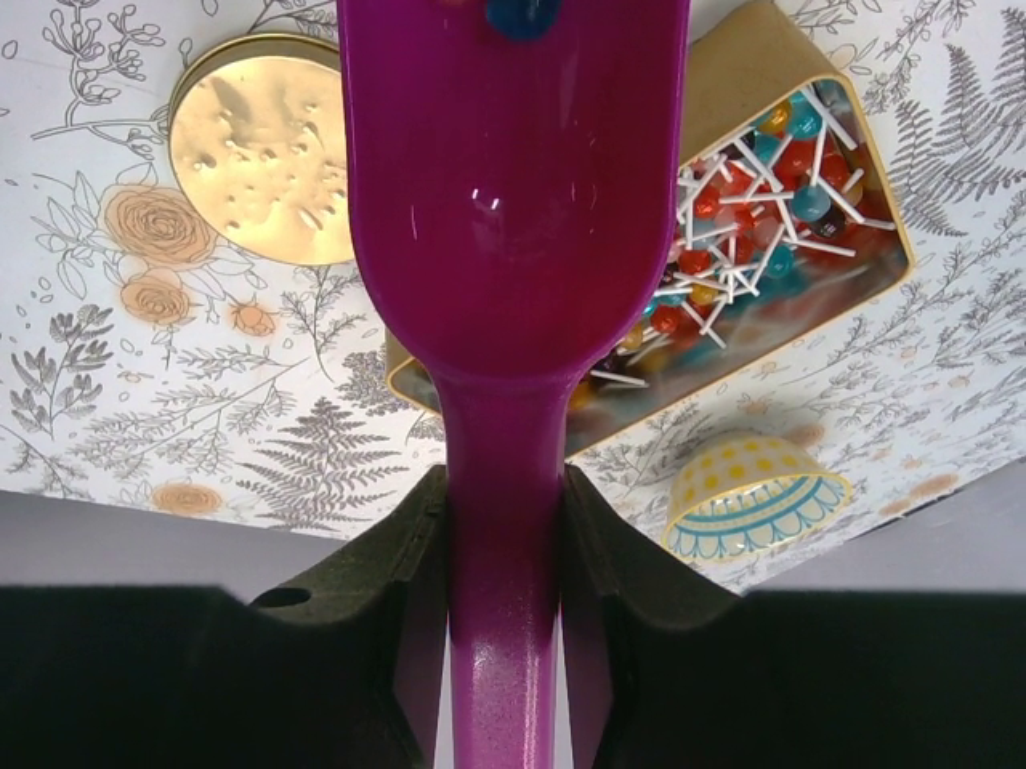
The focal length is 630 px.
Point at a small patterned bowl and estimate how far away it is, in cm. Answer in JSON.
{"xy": [760, 503], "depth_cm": 45.6}
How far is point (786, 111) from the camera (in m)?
0.221
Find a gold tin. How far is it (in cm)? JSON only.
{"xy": [258, 124], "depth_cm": 20.2}
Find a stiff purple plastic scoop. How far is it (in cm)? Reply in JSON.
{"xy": [515, 164], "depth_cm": 10.6}
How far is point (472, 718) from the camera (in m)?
0.131
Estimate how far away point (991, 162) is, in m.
0.270
